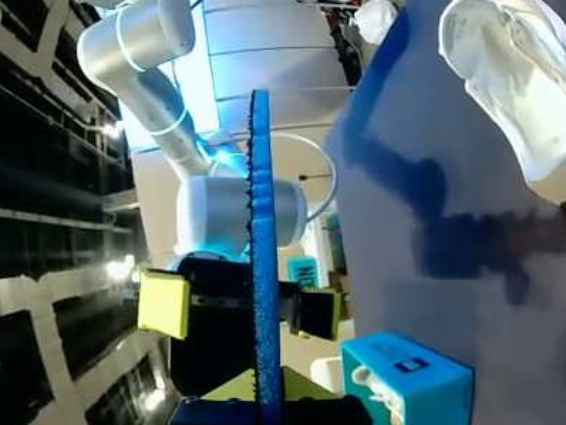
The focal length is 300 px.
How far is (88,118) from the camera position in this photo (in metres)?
5.422

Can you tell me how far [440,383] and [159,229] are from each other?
2.184 m

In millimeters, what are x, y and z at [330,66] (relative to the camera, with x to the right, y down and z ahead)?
(411, -1276, 2366)

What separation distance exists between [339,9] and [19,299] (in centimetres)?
562.8

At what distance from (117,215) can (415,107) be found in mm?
7053

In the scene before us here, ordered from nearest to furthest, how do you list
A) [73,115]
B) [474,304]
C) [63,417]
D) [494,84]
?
[494,84]
[474,304]
[63,417]
[73,115]

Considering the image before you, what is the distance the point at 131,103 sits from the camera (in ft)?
1.469

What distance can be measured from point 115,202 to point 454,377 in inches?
277.45

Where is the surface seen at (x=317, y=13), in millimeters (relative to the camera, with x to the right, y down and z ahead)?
(334, -1884, 2363)

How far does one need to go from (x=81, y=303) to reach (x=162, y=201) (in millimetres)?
4279

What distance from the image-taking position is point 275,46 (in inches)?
91.03

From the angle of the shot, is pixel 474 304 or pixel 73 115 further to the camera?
pixel 73 115

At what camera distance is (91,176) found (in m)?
5.513

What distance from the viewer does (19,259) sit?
3.395 metres

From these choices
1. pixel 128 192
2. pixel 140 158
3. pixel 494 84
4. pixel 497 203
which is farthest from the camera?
pixel 128 192

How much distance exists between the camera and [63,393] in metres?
3.501

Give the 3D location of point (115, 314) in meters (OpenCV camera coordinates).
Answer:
(-3.693, 2.158, 5.609)

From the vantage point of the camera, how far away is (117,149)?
6.448 metres

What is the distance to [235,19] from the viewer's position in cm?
226.1

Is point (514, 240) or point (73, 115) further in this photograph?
point (73, 115)

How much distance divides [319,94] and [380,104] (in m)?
1.800

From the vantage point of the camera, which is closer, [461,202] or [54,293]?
[461,202]

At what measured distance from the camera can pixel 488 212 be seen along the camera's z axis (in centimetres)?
34.9
